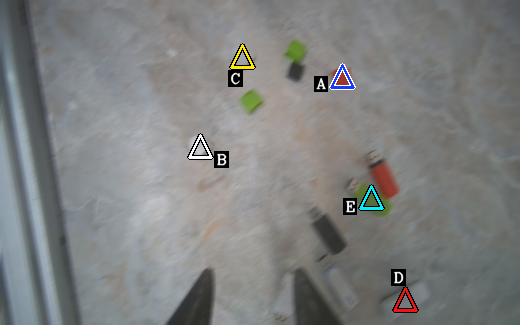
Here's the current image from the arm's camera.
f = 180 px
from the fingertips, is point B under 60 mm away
no
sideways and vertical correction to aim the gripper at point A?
The move is 104 mm right and 86 mm up.
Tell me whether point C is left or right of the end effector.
Left, as far as I can tell.
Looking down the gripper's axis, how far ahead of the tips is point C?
Point C: 178 mm.
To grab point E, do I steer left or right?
Should be right.
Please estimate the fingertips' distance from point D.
Looks like 225 mm.
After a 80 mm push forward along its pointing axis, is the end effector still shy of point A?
yes
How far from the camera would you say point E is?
I'd say 209 mm.
